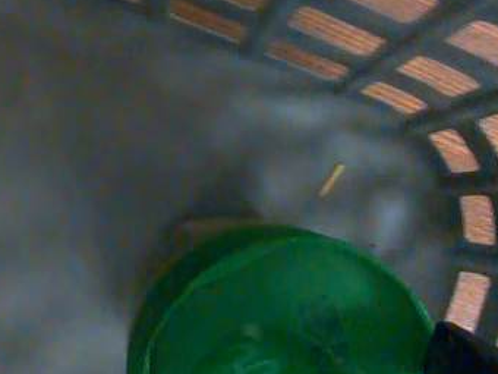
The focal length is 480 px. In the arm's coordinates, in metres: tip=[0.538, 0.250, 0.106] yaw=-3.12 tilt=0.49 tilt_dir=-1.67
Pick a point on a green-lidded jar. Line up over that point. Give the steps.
Green-lidded jar: pixel (283, 329)
Spot straight below the gripper: (191, 353)
Error right in the picture ~ 0.018 m
Error up in the picture ~ 0.006 m
Picture right, in the arm's axes = (cos(yaw), sin(yaw)) = (cos(-3.12), sin(-3.12)) = (-1.000, -0.022)
Picture up, in the arm's axes = (-sin(yaw), cos(yaw)) = (0.022, -1.000)
Move = error right * picture right + error up * picture up = 0.018 * (-1.000, -0.022) + 0.006 * (0.022, -1.000) = (-0.018, -0.006) m
Goal = tip + move = (0.538, 0.250) + (-0.018, -0.006) = (0.520, 0.244) m
Length of the move = sqrt((-0.018)**2 + (-0.006)**2) = 0.019 m
Lined up before moving (within 0.02 m)? 0.019 < 0.02, so yes
